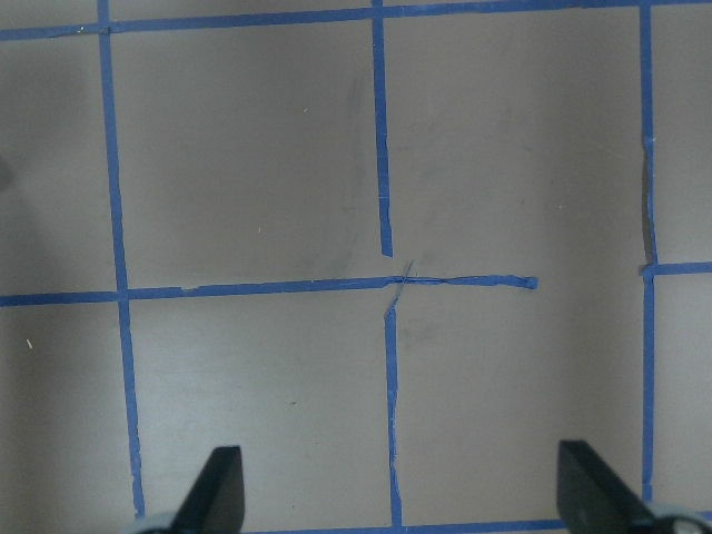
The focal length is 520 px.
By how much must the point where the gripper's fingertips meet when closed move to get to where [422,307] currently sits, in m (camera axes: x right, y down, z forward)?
(0.047, -0.020, 0.318)

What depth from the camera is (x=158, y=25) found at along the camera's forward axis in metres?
0.46

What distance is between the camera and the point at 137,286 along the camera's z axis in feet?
1.56

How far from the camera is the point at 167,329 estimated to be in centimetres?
48.0

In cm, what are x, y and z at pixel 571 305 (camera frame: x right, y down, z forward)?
(19.7, 3.5, 47.8)

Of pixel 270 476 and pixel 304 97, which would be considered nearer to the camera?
pixel 304 97

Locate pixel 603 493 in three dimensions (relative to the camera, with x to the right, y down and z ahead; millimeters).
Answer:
(56, 51, 117)

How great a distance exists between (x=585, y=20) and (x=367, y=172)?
23.5cm

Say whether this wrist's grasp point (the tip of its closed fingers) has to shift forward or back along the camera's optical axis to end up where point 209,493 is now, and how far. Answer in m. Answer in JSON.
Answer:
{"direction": "back", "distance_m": 0.042}

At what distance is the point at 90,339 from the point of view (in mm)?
481

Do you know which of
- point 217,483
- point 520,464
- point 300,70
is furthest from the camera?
point 520,464

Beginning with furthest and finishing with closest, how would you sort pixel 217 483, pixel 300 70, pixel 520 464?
pixel 520 464 → pixel 300 70 → pixel 217 483

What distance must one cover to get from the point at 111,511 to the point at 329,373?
0.25m

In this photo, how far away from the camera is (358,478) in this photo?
0.49m

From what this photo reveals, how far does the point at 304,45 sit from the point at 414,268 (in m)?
0.22

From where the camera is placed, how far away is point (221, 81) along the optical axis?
0.46 metres

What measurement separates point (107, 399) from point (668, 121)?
0.57 metres

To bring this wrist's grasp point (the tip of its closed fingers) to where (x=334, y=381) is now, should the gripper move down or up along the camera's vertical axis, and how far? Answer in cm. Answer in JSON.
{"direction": "down", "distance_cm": 4.9}

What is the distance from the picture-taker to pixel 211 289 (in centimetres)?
47.7

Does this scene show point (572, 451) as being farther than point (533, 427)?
No

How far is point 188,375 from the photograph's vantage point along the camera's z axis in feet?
1.59

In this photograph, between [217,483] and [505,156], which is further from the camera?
[505,156]

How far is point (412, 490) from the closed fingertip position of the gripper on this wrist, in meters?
0.37

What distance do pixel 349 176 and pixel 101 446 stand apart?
347 mm

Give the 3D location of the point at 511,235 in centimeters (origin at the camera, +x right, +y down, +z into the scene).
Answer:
(14.0, -2.9, 47.3)

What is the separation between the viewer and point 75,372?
0.48 meters

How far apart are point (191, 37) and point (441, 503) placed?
48.7 cm
